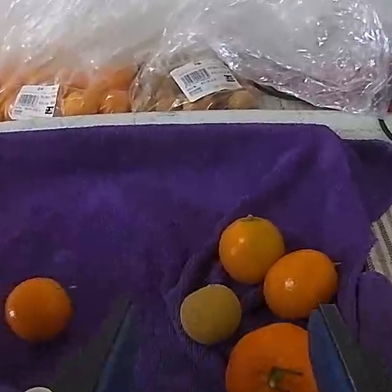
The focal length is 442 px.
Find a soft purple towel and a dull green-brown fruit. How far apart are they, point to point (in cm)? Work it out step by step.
Soft purple towel: pixel (108, 187), depth ≈ 29.2 cm
Dull green-brown fruit: pixel (209, 313), depth ≈ 18.8 cm
Offset in the image plane ≈ 9.3 cm
Depth offset = 29.2 − 18.8 = 10.4 cm
Distance = √(offset in the image plane² + depth offset²) = √(9.3² + 10.4²) = 14.0 cm
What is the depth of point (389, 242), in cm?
25.4
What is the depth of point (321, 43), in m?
0.312
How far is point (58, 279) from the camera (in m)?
0.234
